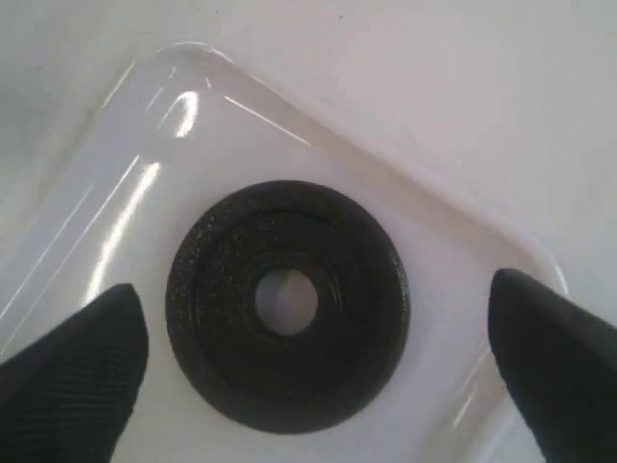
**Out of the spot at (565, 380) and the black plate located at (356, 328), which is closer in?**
spot at (565, 380)

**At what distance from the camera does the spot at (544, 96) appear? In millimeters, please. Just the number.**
190

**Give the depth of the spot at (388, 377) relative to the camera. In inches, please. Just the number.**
6.8

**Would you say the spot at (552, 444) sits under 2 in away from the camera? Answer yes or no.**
No.

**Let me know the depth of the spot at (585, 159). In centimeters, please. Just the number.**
18.4

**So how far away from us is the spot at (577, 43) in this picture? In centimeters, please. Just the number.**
19.2

